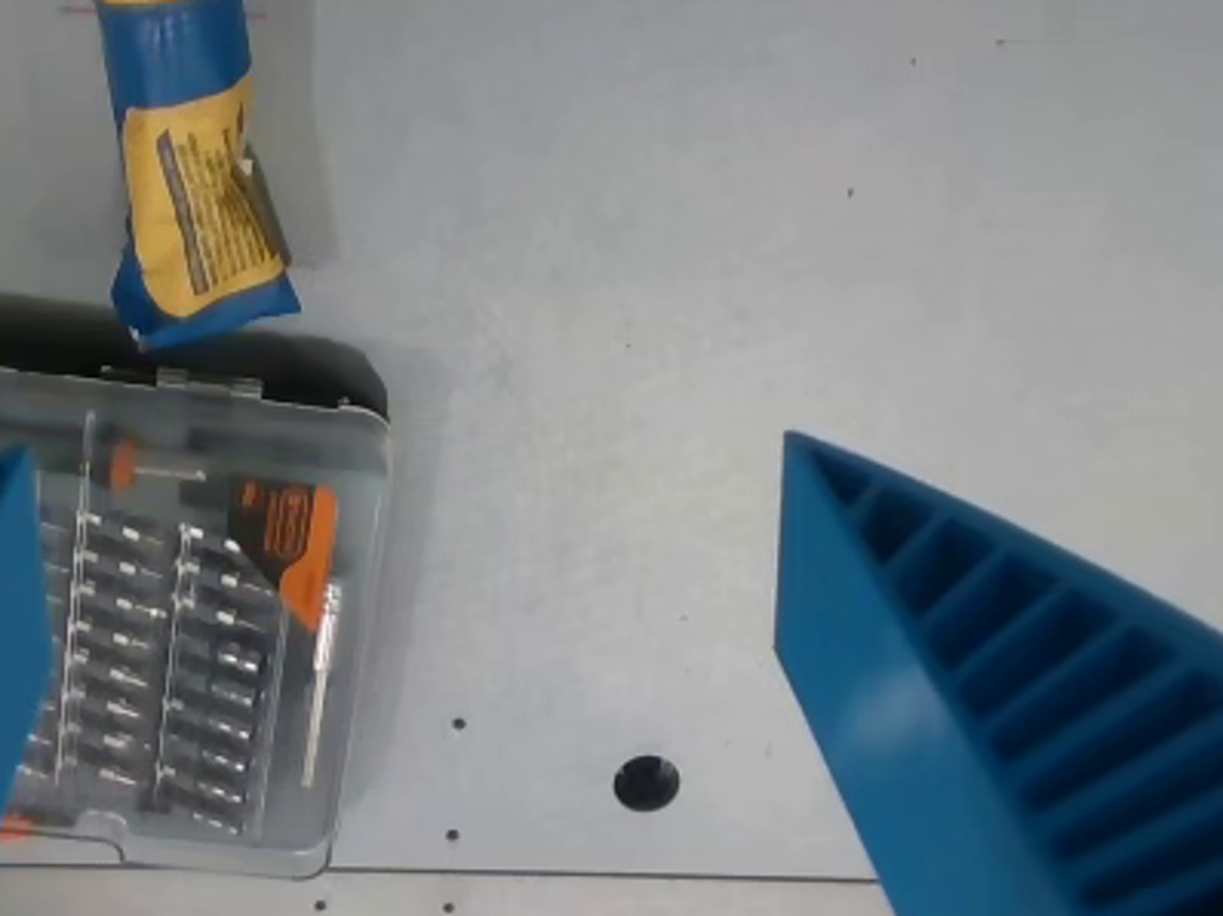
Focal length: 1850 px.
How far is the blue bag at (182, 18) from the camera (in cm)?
38.8
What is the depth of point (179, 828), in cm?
48.2
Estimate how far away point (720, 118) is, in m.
0.432
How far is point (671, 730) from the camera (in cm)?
50.0
